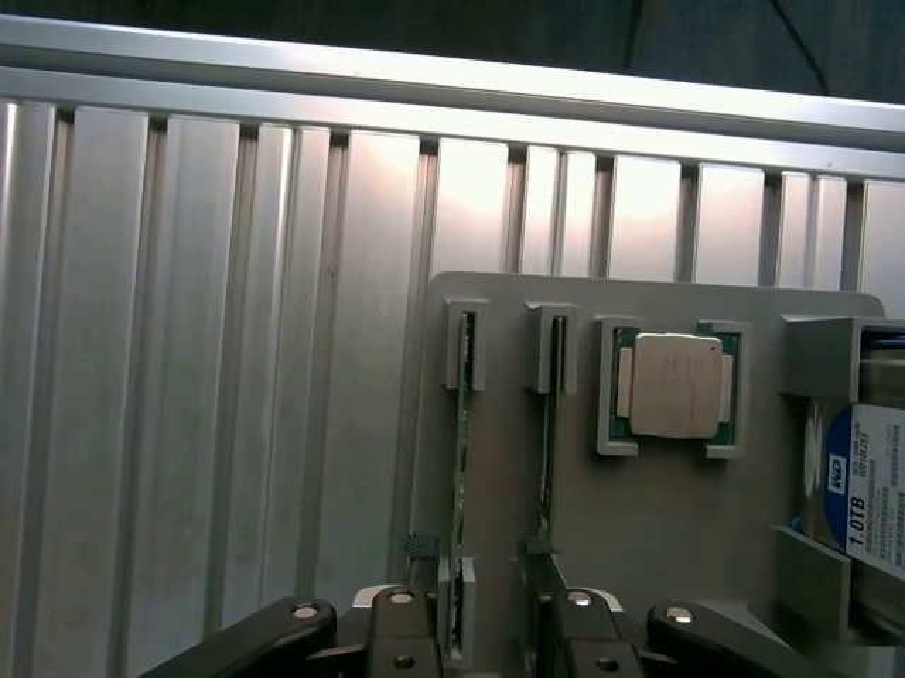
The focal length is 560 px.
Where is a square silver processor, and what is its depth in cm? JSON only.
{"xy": [676, 367], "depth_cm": 23.0}
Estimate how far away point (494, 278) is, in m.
0.243
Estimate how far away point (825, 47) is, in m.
1.155
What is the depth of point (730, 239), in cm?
25.4
